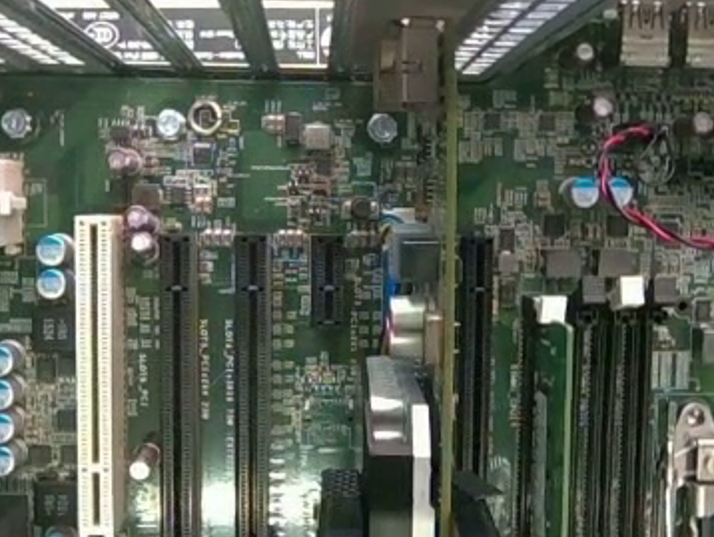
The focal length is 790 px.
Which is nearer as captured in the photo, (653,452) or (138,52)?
(138,52)

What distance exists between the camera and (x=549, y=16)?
14.2 cm

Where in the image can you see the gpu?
(399,438)

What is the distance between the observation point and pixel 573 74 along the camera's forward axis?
0.22 m

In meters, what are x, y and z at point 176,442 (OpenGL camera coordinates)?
(-0.050, -0.048, -0.220)

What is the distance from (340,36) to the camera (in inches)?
6.62

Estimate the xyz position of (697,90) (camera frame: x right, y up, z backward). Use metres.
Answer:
(0.096, 0.050, -0.219)

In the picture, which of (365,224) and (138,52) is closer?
(138,52)

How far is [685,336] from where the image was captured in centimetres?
22.6

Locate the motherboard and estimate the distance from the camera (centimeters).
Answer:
(268, 202), 21.9 centimeters

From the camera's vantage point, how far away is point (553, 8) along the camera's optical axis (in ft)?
0.45

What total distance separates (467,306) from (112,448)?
10.4cm

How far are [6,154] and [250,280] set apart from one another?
0.07m

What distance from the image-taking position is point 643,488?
228mm

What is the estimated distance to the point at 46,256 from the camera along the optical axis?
0.21 metres

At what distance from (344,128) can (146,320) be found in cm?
7.6

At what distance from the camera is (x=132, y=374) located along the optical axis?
219 millimetres

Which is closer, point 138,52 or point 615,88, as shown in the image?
point 138,52

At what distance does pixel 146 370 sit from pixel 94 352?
0.02m
